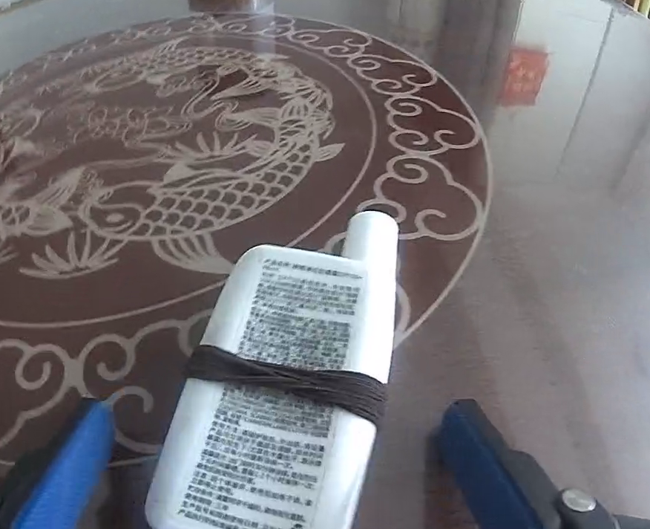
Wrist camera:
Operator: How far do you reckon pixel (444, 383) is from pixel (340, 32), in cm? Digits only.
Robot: 25.5
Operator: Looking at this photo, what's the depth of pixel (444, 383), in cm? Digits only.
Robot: 13.1
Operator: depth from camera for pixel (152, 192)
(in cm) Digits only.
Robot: 17.9
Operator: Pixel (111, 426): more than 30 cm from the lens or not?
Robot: No
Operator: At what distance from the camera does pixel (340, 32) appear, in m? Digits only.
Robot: 0.292
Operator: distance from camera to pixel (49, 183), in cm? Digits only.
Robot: 18.4
